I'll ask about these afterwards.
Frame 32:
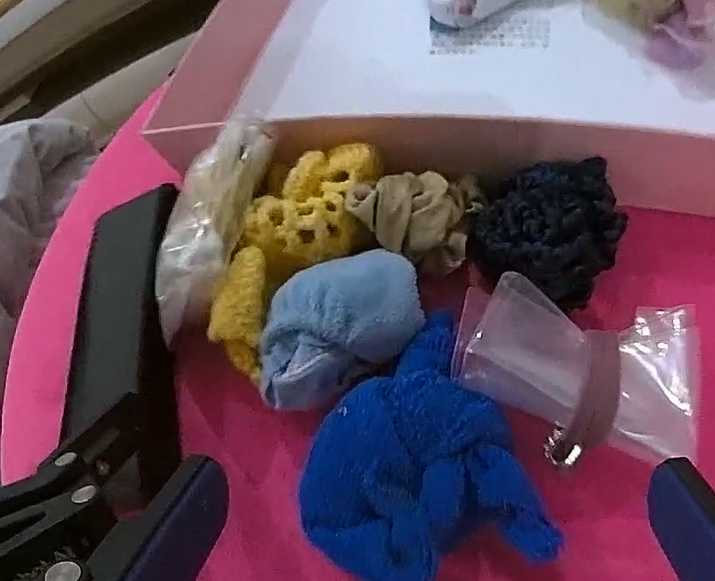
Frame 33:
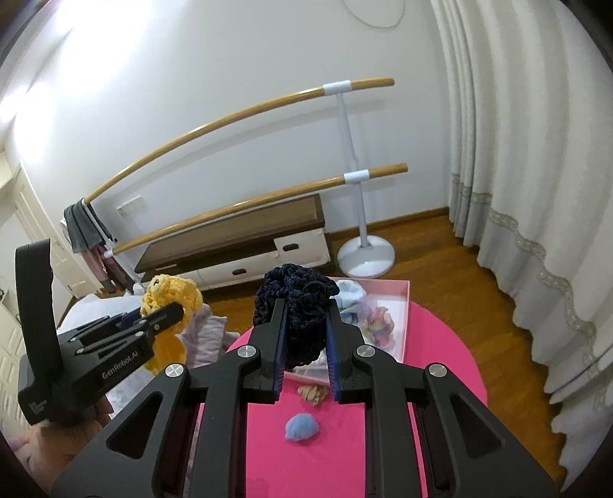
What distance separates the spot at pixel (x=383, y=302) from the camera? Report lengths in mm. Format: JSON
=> {"estimate_mm": 494}
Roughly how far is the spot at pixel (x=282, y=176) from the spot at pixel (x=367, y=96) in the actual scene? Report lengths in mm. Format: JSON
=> {"estimate_mm": 709}
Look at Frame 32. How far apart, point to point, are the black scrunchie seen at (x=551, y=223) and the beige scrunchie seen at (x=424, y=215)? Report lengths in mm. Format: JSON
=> {"estimate_mm": 42}
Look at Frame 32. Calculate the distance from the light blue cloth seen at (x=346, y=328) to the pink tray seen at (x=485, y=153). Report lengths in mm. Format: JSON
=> {"estimate_mm": 81}
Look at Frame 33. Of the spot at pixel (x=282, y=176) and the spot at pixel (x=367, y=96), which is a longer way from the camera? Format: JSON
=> {"estimate": "spot at pixel (x=282, y=176)"}
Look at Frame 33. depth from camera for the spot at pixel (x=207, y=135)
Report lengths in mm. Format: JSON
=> {"estimate_mm": 1210}
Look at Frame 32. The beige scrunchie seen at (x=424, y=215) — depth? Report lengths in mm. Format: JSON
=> {"estimate_mm": 178}
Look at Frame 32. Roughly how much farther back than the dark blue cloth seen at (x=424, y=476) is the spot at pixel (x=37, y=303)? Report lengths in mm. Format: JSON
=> {"estimate_mm": 144}
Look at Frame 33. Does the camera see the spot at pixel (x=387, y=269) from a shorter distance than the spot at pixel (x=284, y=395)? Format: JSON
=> {"estimate": false}
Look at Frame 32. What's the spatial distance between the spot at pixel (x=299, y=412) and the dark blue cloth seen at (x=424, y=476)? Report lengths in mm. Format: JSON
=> {"estimate_mm": 73}
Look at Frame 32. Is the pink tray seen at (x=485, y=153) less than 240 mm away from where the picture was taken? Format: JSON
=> {"estimate": true}
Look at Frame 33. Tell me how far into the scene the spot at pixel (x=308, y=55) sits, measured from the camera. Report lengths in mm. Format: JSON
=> {"estimate_mm": 934}
